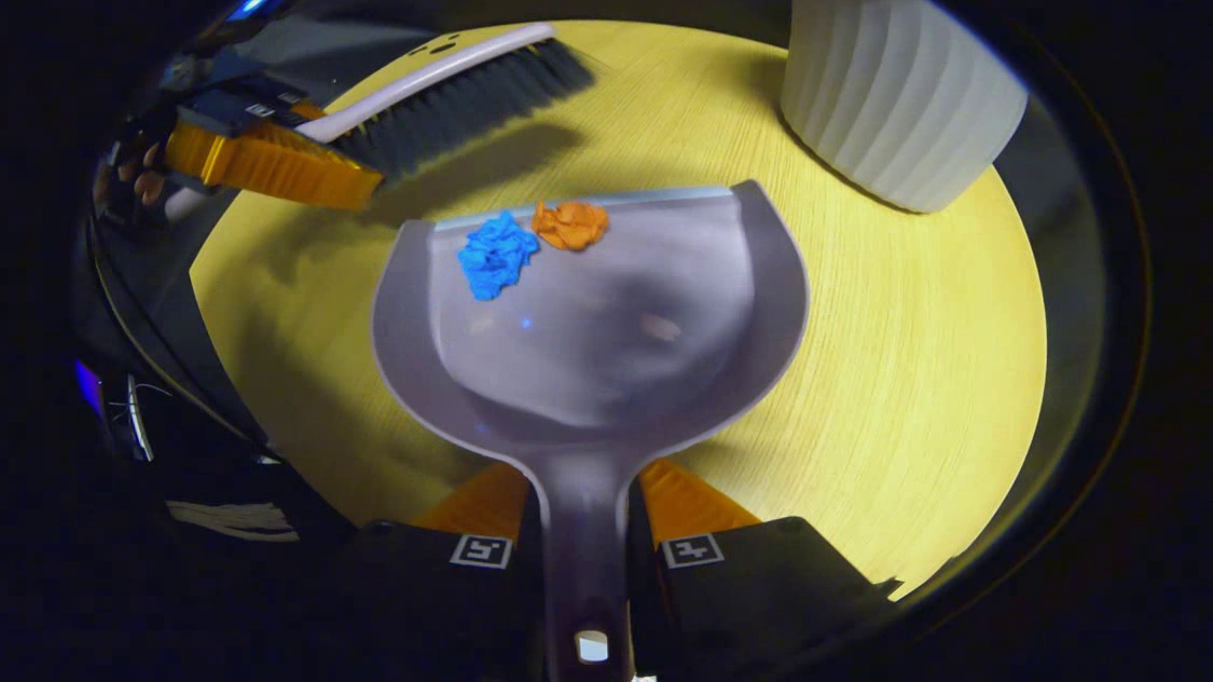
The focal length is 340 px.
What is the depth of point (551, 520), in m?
0.089
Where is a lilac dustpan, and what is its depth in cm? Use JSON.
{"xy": [600, 337], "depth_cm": 15.4}
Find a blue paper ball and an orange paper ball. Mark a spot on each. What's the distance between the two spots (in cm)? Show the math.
Blue paper ball: pixel (495, 253), depth ~ 17.2 cm
Orange paper ball: pixel (569, 223), depth ~ 16.6 cm
Gap in the image plane ~ 4.1 cm
Depth gap = 17.2 - 16.6 = 0.6 cm
Distance = sqrt(gap in the image plane**2 + depth gap**2) = sqrt(4.1**2 + 0.6**2) = 4.1 cm
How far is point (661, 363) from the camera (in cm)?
14.6
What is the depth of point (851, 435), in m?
0.113
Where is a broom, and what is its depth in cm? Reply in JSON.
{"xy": [449, 99], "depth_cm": 12.0}
